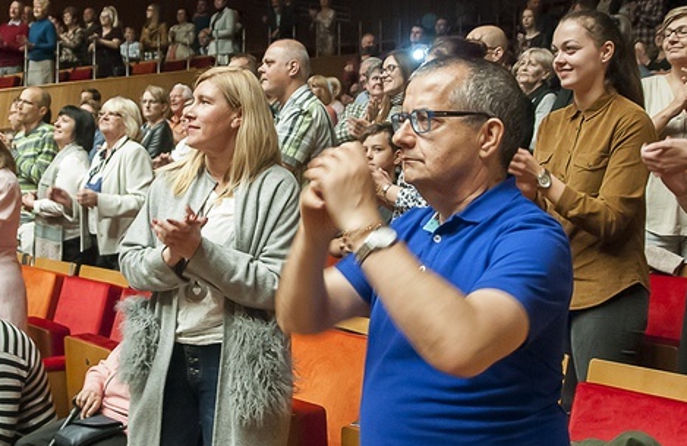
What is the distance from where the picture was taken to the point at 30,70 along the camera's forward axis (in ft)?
32.9

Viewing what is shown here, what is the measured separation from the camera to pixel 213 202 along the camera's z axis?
2087mm

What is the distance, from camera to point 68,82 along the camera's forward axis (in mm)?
10331

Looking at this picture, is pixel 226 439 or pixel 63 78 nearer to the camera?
pixel 226 439

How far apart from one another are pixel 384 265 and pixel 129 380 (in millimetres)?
1082

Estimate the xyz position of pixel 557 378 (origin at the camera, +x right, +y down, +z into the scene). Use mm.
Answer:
(258, 188, 1250)

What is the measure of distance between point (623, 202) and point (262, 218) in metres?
0.76

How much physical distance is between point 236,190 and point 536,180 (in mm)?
591

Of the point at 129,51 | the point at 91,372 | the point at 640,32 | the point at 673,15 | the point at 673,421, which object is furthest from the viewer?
the point at 129,51

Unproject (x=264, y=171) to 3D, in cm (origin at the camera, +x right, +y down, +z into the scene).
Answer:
(-16, -10, 207)

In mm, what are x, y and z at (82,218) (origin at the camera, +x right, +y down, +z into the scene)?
(-1167, -20, 4590)

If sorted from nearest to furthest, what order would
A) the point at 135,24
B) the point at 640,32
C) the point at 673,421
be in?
1. the point at 673,421
2. the point at 640,32
3. the point at 135,24

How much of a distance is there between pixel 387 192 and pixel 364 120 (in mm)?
1058

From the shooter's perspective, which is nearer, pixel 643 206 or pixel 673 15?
pixel 643 206

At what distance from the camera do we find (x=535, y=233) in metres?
1.18

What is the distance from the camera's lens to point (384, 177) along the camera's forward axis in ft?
9.81

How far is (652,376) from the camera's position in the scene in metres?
2.05

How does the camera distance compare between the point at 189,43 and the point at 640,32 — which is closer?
the point at 640,32

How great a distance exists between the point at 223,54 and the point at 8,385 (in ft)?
28.2

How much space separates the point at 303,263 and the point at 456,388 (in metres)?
0.25

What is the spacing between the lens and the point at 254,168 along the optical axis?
2.06 m

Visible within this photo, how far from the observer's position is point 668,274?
3.14 meters

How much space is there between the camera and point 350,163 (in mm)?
1175
